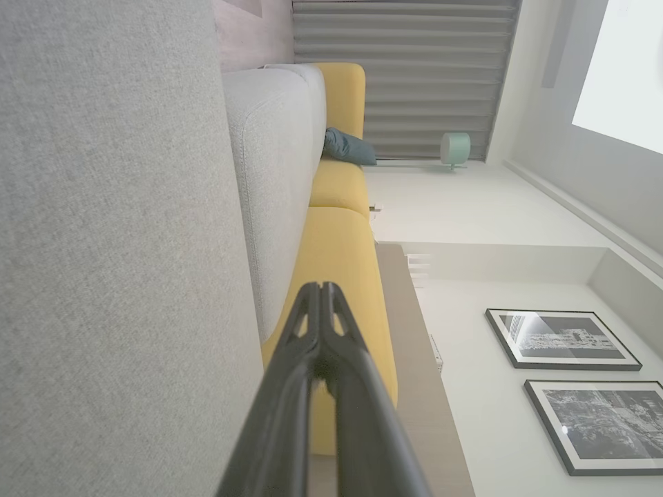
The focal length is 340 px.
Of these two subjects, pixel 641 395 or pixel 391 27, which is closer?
pixel 641 395

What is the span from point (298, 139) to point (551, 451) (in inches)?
56.40

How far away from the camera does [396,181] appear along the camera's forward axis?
9.877ft

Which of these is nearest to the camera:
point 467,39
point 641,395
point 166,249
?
point 166,249

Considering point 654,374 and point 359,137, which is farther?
point 359,137

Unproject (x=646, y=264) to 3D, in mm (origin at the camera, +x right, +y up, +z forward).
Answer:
(1756, -86, 1870)

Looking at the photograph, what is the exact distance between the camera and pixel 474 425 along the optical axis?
1261 millimetres

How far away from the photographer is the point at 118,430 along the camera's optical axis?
17.8 centimetres

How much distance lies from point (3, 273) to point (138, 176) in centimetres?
9.6

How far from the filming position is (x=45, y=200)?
13.5 centimetres

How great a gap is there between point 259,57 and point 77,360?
7.260 ft

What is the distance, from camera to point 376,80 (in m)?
3.309

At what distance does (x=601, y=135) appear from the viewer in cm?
242.5

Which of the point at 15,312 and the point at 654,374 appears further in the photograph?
the point at 654,374

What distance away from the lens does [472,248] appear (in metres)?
2.093

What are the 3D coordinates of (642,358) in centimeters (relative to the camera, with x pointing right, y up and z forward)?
(150.6, -53.2, 159.4)

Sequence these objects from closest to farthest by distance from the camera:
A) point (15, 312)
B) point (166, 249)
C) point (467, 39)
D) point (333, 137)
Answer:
point (15, 312), point (166, 249), point (333, 137), point (467, 39)

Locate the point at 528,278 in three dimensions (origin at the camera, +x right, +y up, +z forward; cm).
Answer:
(125.2, -19.1, 216.1)

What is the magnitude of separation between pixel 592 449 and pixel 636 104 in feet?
6.896

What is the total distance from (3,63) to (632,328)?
2.463 metres

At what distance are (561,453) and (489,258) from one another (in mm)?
1160

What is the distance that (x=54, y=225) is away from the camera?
139mm

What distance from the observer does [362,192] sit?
1.970 metres
